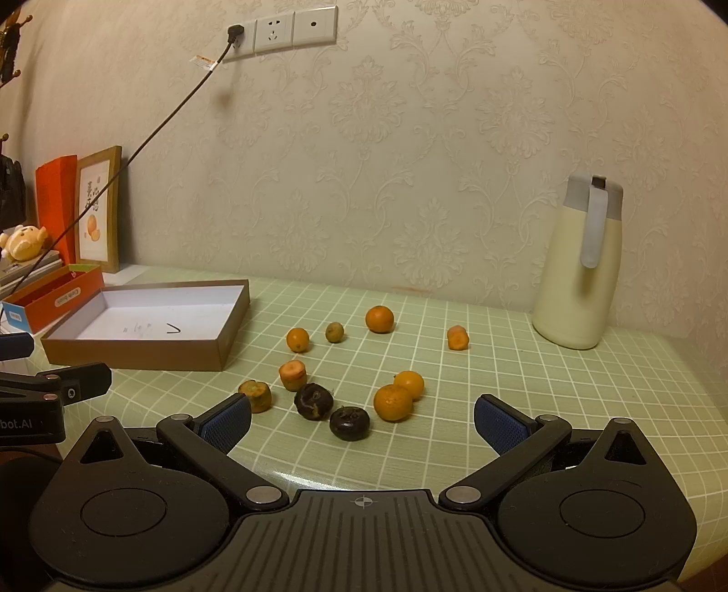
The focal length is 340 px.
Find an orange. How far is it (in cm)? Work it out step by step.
Pixel: (392, 401)
Edge pixels: (373, 403), (412, 403)
Apparent size = 412 - 373 = 39 px
Physical size ≈ 3.9 cm
Distance = focal length * physical size / apparent size = 340 * 3.9 / 39 = 34.0 cm
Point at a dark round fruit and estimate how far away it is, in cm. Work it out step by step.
Pixel: (350, 422)
Edge pixels: (329, 423), (369, 423)
Apparent size = 369 - 329 = 40 px
Physical size ≈ 3.9 cm
Distance = focal length * physical size / apparent size = 340 * 3.9 / 40 = 33.1 cm
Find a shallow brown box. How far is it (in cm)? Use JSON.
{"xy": [185, 325], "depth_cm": 50.3}
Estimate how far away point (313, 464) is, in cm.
28.7
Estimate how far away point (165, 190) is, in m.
0.703
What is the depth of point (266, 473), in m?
0.272
